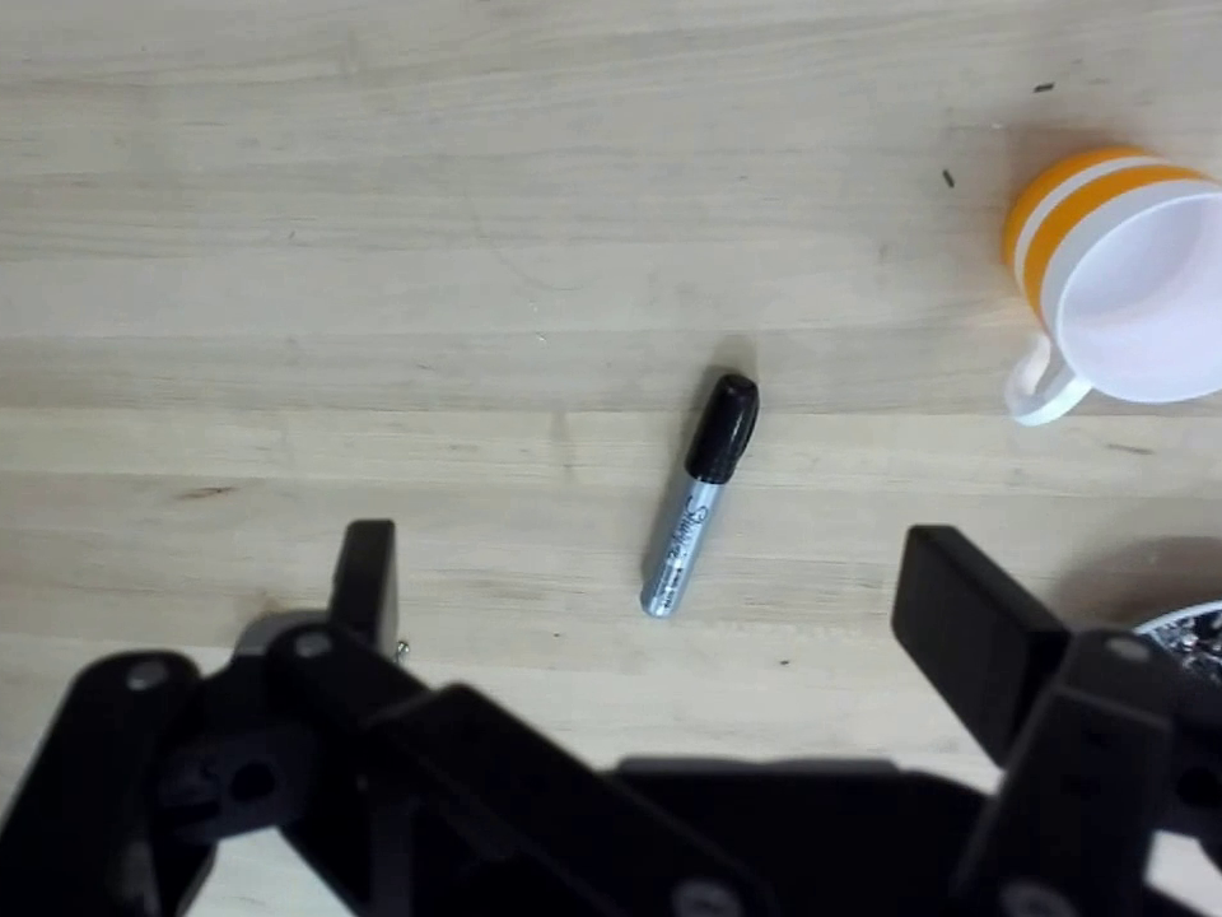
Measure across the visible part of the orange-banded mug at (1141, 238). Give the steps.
Actual size ≈ 9.3 cm
Endpoints: (1138, 149), (1149, 402)
Apparent size = sqrt((1149 - 1138)^2 + (402 - 149)^2) = 253 px
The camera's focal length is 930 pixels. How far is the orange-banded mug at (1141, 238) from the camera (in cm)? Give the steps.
Distance = focal length * actual size / apparent size = 930 * 9.3 / 253 = 34.2 cm
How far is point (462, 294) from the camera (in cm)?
44.1
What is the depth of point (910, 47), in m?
0.355
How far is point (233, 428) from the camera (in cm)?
50.6
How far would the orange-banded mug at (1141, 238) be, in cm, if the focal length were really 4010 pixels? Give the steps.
Distance = focal length * actual size / apparent size = 4010 * 9.3 / 253 = 147.4 cm
